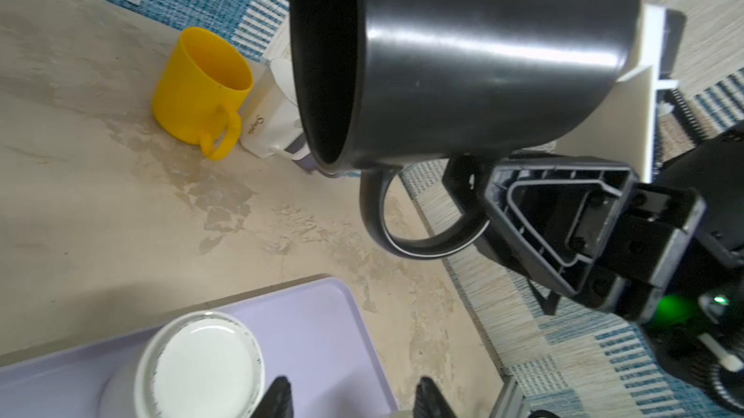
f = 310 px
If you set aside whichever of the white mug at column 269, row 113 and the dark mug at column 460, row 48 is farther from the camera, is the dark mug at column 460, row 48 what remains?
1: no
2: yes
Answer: 2: yes
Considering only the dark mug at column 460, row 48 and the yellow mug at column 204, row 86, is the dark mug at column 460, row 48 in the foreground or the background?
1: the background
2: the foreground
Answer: 2: the foreground
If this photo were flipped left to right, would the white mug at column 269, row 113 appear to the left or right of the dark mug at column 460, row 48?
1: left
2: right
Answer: 2: right
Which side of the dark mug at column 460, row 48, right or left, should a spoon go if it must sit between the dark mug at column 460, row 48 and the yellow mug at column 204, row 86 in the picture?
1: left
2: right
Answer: 1: left
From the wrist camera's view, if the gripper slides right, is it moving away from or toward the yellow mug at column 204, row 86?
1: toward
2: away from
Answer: 2: away from
